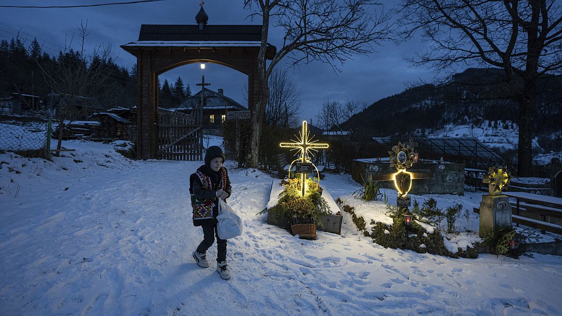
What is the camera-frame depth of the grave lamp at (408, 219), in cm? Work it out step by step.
Edge pixels: (407, 210), (409, 227)
Real size parallel to the image plane: about 30.7 cm
Size in the image = sqrt((409 - 407)^2 + (227 - 210)^2) = 17 px
Focal length: about 270 px
Depth = focal length * real size / size in the image = 270 * 30.7 / 17 = 487.6 cm
